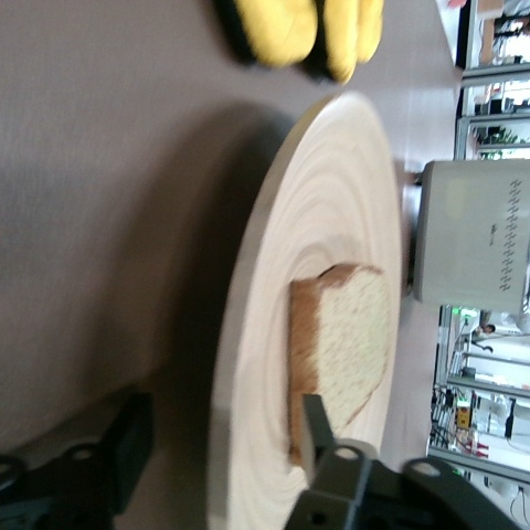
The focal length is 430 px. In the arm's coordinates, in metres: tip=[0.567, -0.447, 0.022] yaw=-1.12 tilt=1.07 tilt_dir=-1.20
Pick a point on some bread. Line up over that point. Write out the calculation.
Bread: at (350, 348)
Where the gripper would land: (164, 414)
Error right in the image ≈ 0.150 m
Error up in the image ≈ -0.014 m, after correcting for the viewing angle (in raw pixels, the point is above the landing spot)
Image right, in the arm's axes = (cos(yaw), sin(yaw)) = (cos(-1.12), sin(-1.12)) = (0.436, -0.900)
Image up, in the arm's axes = (-sin(yaw), cos(yaw)) = (0.900, 0.436)
Move = error right · image right + error up · image up = 0.150 · (0.436, -0.900) + (-0.014) · (0.900, 0.436) = (0.053, -0.141) m
Goal = tip + move = (0.567, -0.447) + (0.053, -0.141) = (0.620, -0.588) m
Distance to move = √(0.053² + (-0.141)²) = 0.151 m
Lined up already (within 0.02 m)? 0.151 ≥ 0.02, so no
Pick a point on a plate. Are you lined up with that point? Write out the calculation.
Plate: at (272, 331)
Where the gripper would land: (164, 414)
Error right in the image ≈ 0.074 m
Error up in the image ≈ 0.017 m
Image right, in the arm's axes = (cos(yaw), sin(yaw)) = (cos(-1.12), sin(-1.12)) = (0.436, -0.900)
Image up, in the arm's axes = (-sin(yaw), cos(yaw)) = (0.900, 0.436)
Move = error right · image right + error up · image up = 0.074 · (0.436, -0.900) + 0.017 · (0.900, 0.436) = (0.048, -0.059) m
Goal = tip + move = (0.567, -0.447) + (0.048, -0.059) = (0.615, -0.506) m
Distance to move = √(0.048² + (-0.059)²) = 0.076 m
Lined up (within 0.02 m)? 0.076 ≥ 0.02, so no
